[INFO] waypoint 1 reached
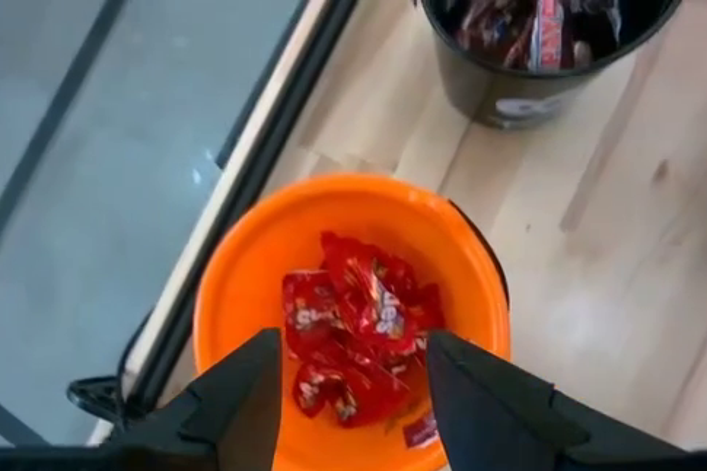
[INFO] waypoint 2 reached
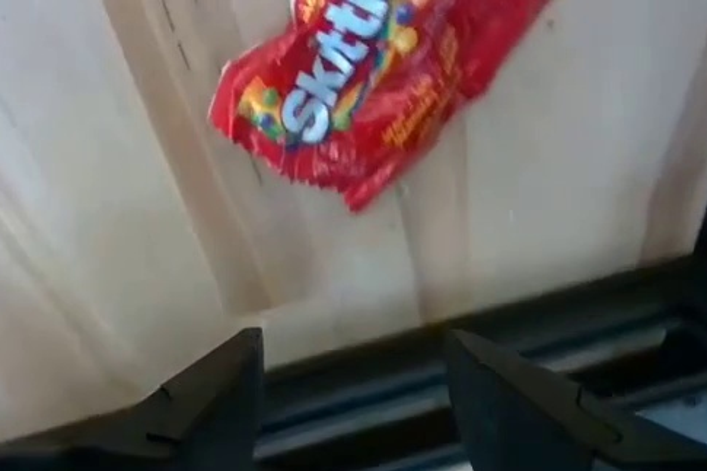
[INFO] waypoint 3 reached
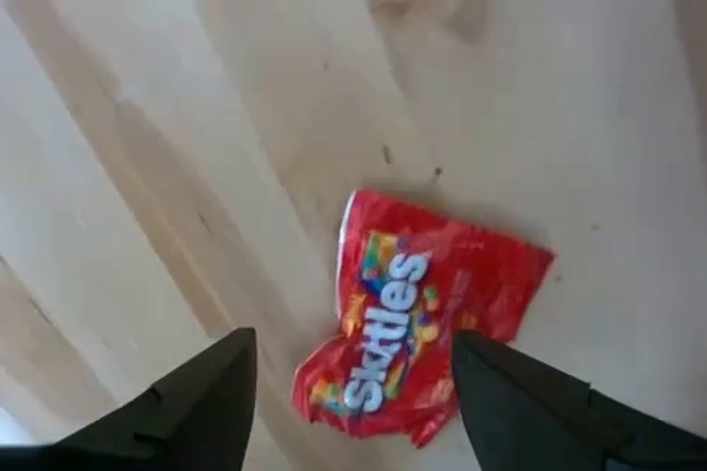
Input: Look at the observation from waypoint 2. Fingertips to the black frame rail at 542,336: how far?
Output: The black frame rail at 542,336 is 4.6 inches away.
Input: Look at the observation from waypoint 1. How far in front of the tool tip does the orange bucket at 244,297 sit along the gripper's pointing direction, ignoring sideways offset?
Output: About 6.8 inches, forward only.
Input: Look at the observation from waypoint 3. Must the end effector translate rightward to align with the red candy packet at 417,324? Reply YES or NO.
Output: YES
